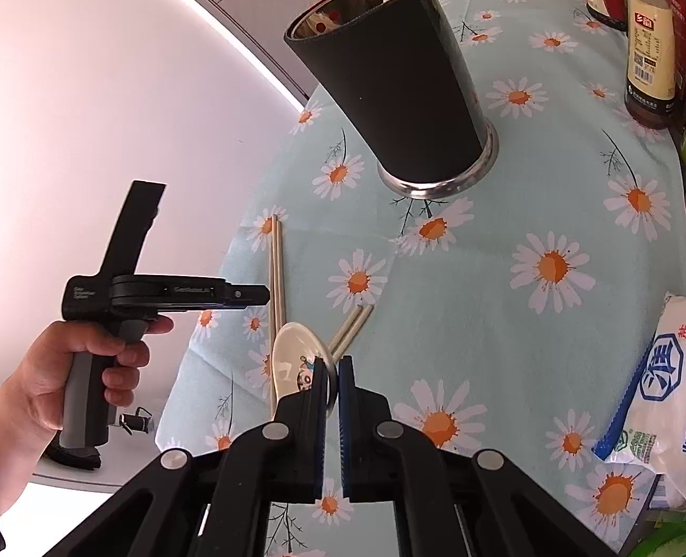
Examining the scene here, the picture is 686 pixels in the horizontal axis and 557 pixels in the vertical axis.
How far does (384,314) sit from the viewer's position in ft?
0.800

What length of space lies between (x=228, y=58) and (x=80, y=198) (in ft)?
3.169

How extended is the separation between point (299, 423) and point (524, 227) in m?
0.207

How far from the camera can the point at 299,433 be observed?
0.262 feet

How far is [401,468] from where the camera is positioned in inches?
2.59

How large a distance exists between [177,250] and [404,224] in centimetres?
136.9

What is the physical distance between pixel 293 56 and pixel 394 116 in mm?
1498

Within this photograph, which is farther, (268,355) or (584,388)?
(268,355)

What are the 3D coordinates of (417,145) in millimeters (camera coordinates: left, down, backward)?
(-55, -97, -219)

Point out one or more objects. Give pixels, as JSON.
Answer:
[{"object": "steel base ring", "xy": [449, 187]}]

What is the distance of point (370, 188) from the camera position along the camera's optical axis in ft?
0.992

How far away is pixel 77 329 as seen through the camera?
166 mm

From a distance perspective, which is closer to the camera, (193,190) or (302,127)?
(302,127)

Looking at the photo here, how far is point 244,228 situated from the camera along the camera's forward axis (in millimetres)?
388

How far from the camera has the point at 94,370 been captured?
0.585 feet

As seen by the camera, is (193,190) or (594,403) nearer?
(594,403)

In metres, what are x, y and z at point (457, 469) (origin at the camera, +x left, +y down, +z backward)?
(-0.030, 0.048, -0.068)

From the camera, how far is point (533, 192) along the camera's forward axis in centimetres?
21.4
